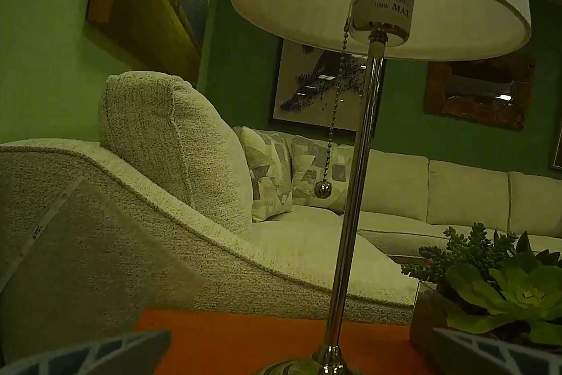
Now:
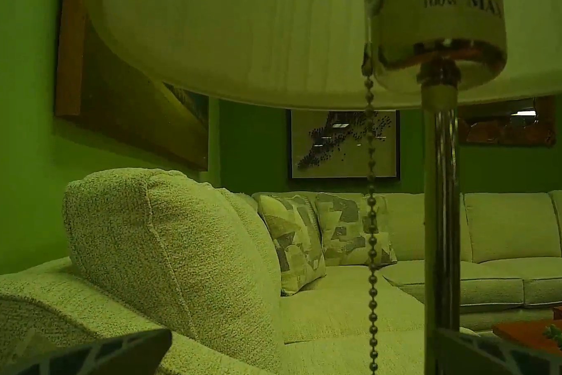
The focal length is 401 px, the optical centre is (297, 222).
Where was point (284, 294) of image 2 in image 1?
[252, 221]
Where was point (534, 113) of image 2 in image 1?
[509, 97]
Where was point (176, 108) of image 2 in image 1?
[179, 31]
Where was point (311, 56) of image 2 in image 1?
[319, 14]
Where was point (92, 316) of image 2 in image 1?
[125, 175]
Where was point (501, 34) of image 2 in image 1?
[408, 25]
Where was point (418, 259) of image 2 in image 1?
[377, 212]
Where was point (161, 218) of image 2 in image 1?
[180, 115]
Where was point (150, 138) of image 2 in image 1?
[155, 54]
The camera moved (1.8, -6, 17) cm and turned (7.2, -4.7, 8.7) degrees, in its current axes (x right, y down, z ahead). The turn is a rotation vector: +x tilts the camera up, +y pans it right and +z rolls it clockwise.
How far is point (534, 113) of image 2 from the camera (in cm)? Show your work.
Same point in image 1: (509, 97)
Lens distortion: too large to triangulate
Depth by eye: about 285.8 cm
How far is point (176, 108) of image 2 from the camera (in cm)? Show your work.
Same point in image 1: (179, 31)
Lens distortion: too large to triangulate
Depth by eye: about 141.3 cm
